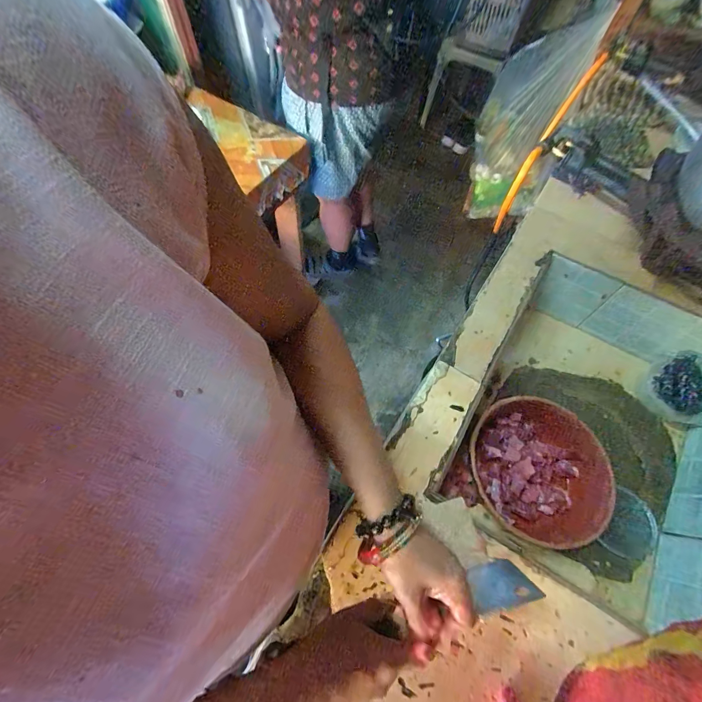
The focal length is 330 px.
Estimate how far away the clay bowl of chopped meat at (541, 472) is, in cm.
53.4
